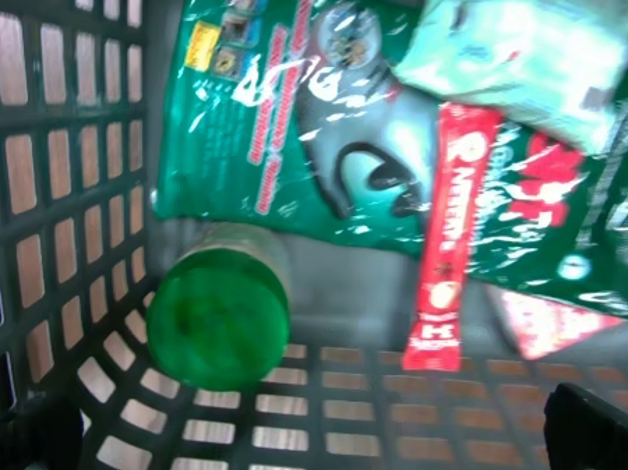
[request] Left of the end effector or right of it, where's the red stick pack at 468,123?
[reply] Right.
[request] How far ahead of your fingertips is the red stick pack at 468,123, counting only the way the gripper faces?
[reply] 177 millimetres.
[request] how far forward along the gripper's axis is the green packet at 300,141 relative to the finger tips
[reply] 173 millimetres.
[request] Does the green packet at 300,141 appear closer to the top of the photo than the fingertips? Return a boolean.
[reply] True.
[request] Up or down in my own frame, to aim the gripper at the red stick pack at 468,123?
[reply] Up.
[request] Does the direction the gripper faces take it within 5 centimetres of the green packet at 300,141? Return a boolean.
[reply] True
